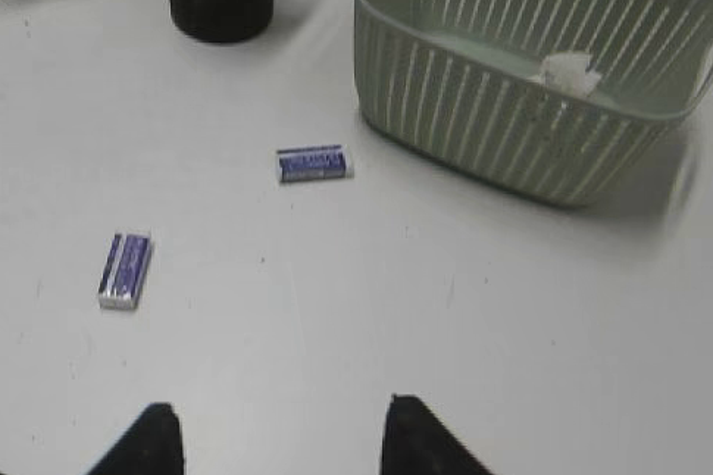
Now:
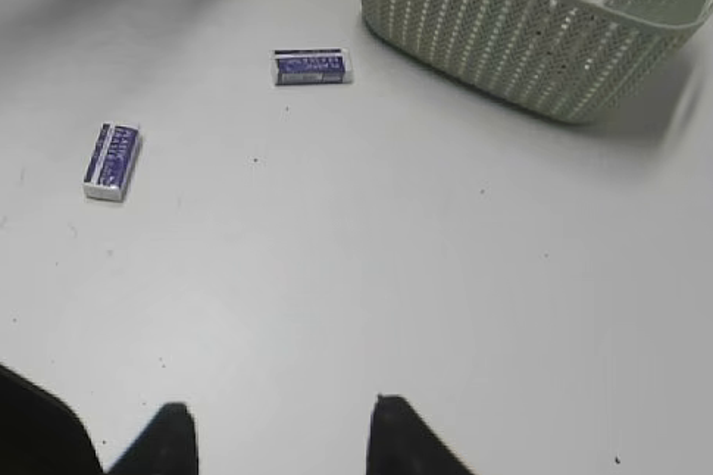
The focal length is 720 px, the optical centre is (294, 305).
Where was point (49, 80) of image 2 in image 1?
[61, 192]
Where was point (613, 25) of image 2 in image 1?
[604, 117]
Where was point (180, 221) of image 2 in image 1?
[191, 325]
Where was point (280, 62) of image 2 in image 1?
[282, 161]
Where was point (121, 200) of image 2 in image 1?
[133, 308]
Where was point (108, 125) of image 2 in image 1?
[119, 235]
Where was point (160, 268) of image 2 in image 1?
[174, 374]
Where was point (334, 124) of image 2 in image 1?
[338, 219]
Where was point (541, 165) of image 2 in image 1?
[544, 249]
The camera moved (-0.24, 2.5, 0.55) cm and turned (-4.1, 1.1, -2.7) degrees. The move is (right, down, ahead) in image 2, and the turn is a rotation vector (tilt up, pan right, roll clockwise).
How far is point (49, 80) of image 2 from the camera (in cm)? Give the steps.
Same point in image 1: (61, 192)
Lens distortion: small
Without the rotation = (61, 192) rotated by (4.1, -1.1, 2.7) degrees = (49, 126)
Parallax in y = 126 - 80 = 46 px
Pixels from centre = 126 - 305 = -179 px
Depth = (focal length * move down - pixels from centre * move ahead) / parallax = (720 * 2.5 - (-179) * 0.55) / 46 = (1800 - (-98.45)) / 46 = 1898.45 / 46 = 41.3 cm
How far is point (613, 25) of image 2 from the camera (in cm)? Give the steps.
Same point in image 1: (604, 117)
Lens distortion: small
Without the rotation = (604, 117) rotated by (4.1, -1.1, 2.7) degrees = (604, 77)
Parallax in y = 77 - 25 = 52 px
Pixels from centre = 77 - 305 = -228 px
Depth = (focal length * move down - pixels from centre * move ahead) / parallax = (720 * 2.5 - (-228) * 0.55) / 52 = (1800 - (-125.4)) / 52 = 1925.4 / 52 = 37.0 cm
